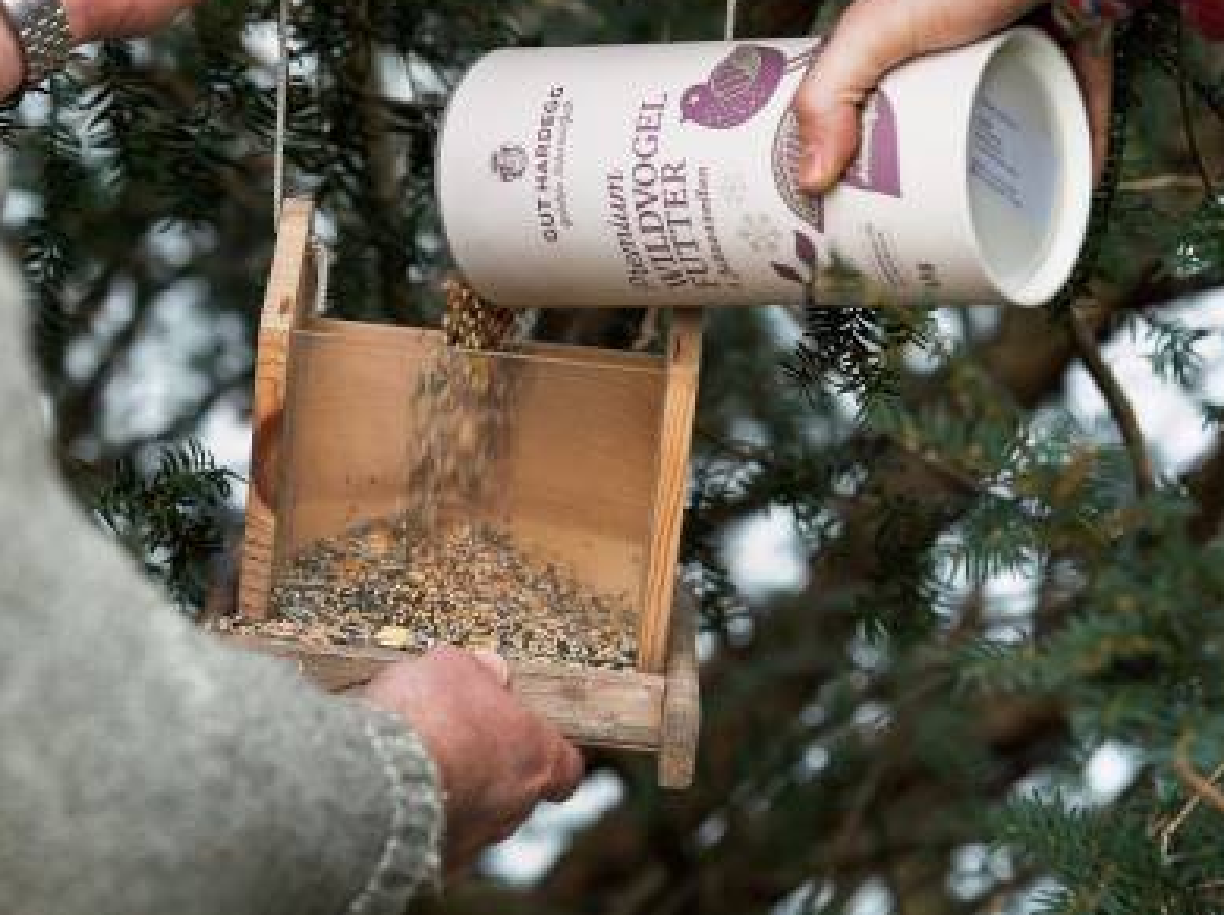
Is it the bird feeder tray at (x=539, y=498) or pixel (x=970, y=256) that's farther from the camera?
the bird feeder tray at (x=539, y=498)
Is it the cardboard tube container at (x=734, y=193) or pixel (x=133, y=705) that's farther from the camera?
the cardboard tube container at (x=734, y=193)
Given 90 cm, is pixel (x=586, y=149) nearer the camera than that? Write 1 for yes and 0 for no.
0
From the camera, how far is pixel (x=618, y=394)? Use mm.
1573 mm
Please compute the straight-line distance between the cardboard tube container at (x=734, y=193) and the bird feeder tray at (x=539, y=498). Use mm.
230 mm
